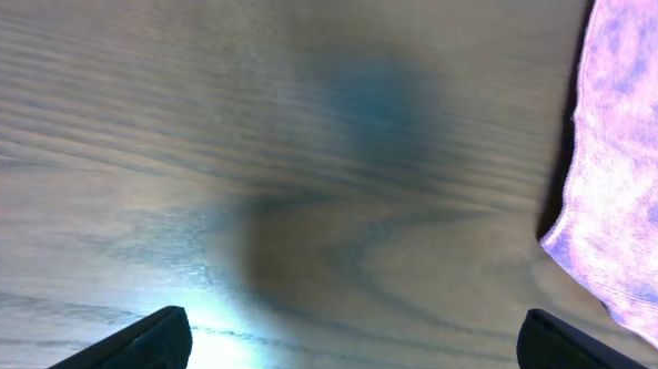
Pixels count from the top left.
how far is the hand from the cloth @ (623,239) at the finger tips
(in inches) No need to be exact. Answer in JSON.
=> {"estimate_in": 9}
